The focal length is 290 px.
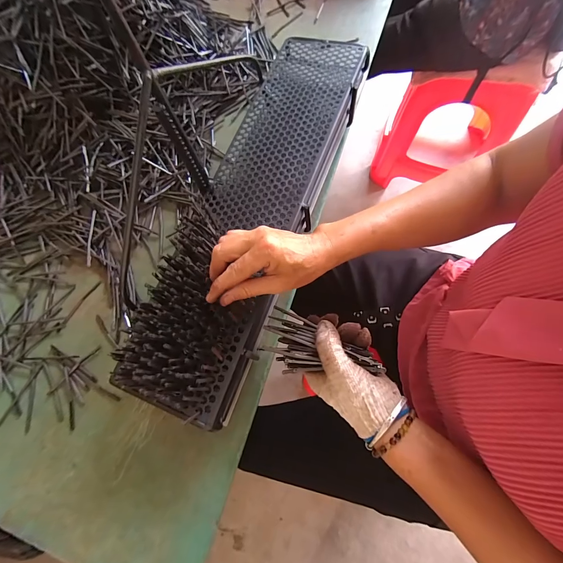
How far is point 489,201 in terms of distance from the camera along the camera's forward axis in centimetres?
30.9

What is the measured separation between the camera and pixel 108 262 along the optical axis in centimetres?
47.6

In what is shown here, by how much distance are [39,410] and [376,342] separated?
55.6cm

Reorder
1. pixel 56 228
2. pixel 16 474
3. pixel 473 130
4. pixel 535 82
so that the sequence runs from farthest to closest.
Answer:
pixel 473 130 > pixel 535 82 > pixel 56 228 > pixel 16 474

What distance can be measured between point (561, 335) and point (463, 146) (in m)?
1.348

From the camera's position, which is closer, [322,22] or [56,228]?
[56,228]

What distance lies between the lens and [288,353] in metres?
0.321

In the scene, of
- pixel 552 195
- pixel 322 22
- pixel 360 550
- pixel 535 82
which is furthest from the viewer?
pixel 360 550

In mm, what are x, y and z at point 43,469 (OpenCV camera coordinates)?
(-322, 254, 395)

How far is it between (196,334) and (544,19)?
93.9 centimetres

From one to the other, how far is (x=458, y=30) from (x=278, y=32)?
40.7cm

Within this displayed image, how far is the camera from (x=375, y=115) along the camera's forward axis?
48.60 inches

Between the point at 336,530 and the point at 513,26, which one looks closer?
the point at 513,26

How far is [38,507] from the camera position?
1.257ft

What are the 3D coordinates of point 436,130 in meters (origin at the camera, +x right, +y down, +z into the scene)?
(0.665, -0.650, 1.255)

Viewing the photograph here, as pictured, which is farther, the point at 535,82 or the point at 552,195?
the point at 535,82

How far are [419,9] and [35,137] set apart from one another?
0.875 metres

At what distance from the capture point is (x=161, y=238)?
0.489 meters

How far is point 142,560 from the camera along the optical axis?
1.150 feet

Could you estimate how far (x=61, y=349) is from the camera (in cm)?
44.6

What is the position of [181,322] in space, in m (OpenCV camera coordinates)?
(-0.111, 0.045, 0.326)

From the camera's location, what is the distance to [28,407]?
42.5 centimetres

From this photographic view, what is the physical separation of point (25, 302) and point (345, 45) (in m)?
0.675
